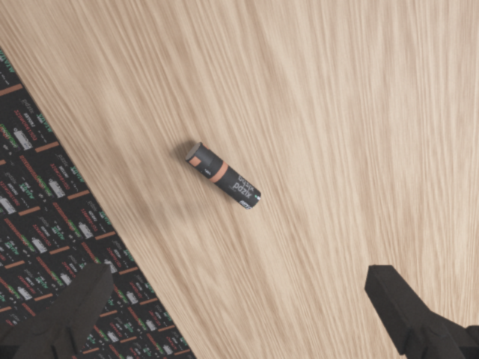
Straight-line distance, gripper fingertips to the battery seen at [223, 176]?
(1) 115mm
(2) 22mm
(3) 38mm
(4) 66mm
4
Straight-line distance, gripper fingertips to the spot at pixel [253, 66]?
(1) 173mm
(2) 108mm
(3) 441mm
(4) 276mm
2
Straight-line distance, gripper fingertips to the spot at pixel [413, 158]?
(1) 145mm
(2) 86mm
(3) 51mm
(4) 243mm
1
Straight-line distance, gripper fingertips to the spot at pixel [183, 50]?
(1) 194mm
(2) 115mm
2
